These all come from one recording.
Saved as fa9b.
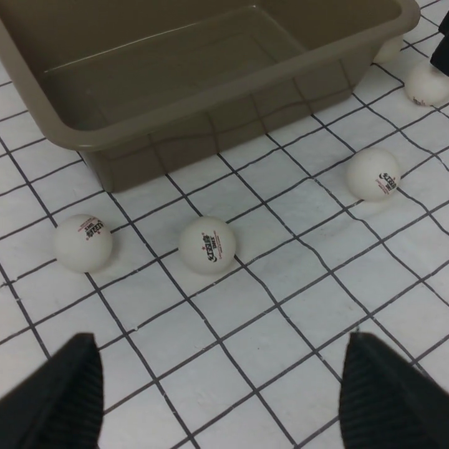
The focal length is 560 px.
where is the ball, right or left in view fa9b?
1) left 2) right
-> 1
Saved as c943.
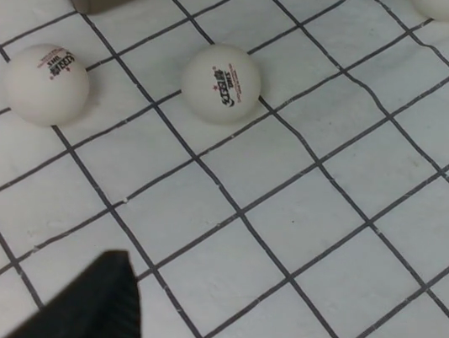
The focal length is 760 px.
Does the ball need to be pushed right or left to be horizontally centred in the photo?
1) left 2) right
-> 2
